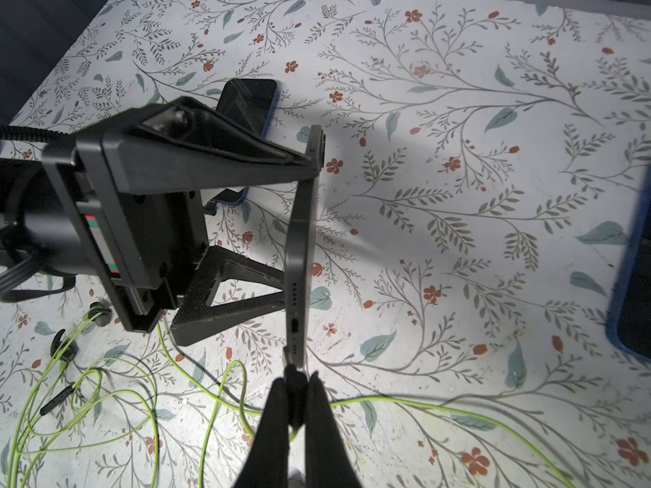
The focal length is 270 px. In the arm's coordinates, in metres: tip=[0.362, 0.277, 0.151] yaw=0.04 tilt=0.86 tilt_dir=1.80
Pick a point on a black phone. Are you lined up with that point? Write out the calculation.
Black phone: at (249, 97)
Going straight down, the gripper lands at: (302, 395)
Error right in the picture ≈ -0.088 m
Error up in the picture ≈ 0.267 m
Picture right, in the arm's axes = (cos(yaw), sin(yaw)) = (cos(0.04), sin(0.04)) = (0.999, 0.040)
Picture up, in the arm's axes = (-sin(yaw), cos(yaw)) = (-0.040, 0.999)
Move = error right × picture right + error up × picture up = -0.088 × (0.999, 0.040) + 0.267 × (-0.040, 0.999) = (-0.099, 0.263) m
New position = tip + move = (0.362, 0.277) + (-0.099, 0.263) = (0.263, 0.540) m
Length of the move = √((-0.099)² + 0.263²) = 0.281 m
Lined up (within 0.02 m)? 0.281 ≥ 0.02, so no
